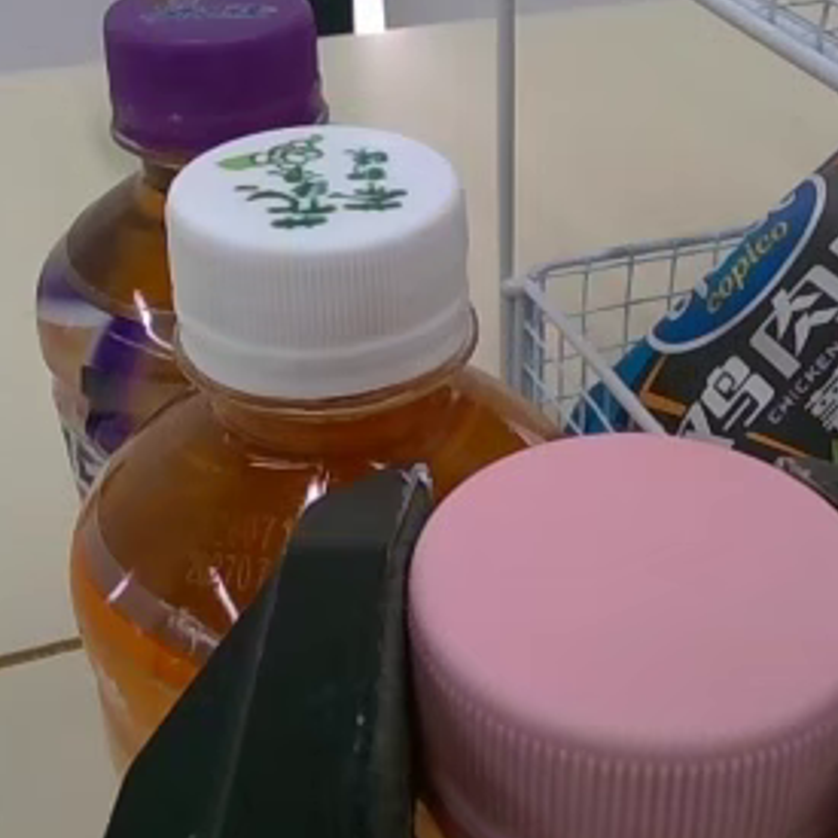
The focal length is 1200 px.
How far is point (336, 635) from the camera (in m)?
0.071
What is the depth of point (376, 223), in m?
0.108
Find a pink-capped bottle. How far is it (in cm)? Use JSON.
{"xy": [653, 620], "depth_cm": 7.4}
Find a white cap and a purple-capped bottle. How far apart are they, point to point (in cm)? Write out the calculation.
White cap: pixel (312, 233), depth ≈ 10.7 cm
Purple-capped bottle: pixel (211, 62), depth ≈ 15.7 cm
Gap across the image ≈ 3.6 cm
Depth gap = 15.7 − 10.7 = 5.0 cm
Total distance = √(gap across the image² + depth gap²) = √(3.6² + 5.0²) = 6.2 cm
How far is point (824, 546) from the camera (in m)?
0.079
